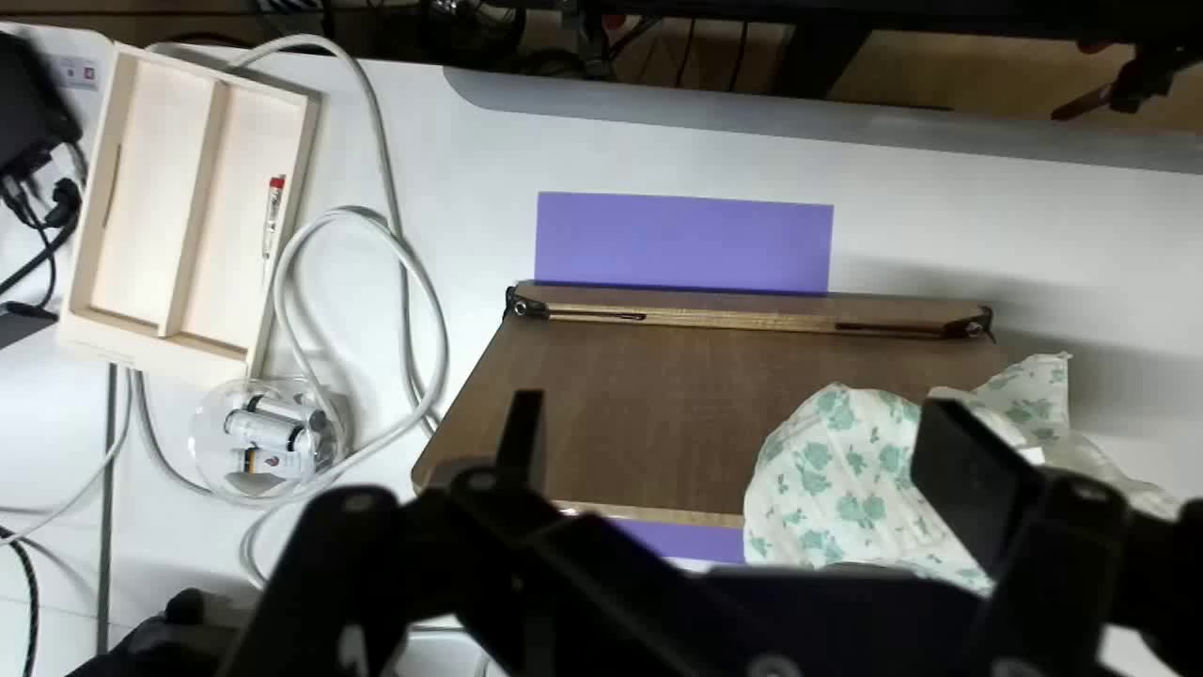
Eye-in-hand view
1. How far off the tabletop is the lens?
The lens's height over the tabletop is 619 mm.
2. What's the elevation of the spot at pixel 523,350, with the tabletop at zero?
Measured up from the tabletop, the spot at pixel 523,350 is at 90 mm.
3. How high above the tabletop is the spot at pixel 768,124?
Relative to the tabletop, the height of the spot at pixel 768,124 is 0 mm.
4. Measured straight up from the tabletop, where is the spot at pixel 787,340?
Measured up from the tabletop, the spot at pixel 787,340 is at 60 mm.
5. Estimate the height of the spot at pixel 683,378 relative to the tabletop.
Measured up from the tabletop, the spot at pixel 683,378 is at 119 mm.
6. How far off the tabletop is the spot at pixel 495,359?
The spot at pixel 495,359 is 108 mm above the tabletop.
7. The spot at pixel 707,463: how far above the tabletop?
Measured up from the tabletop, the spot at pixel 707,463 is at 212 mm.
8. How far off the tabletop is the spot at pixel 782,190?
The spot at pixel 782,190 is 0 mm above the tabletop.
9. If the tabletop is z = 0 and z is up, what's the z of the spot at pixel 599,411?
Measured up from the tabletop, the spot at pixel 599,411 is at 166 mm.
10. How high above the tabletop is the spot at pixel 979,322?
The spot at pixel 979,322 is 41 mm above the tabletop.
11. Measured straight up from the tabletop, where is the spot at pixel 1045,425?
Measured up from the tabletop, the spot at pixel 1045,425 is at 183 mm.
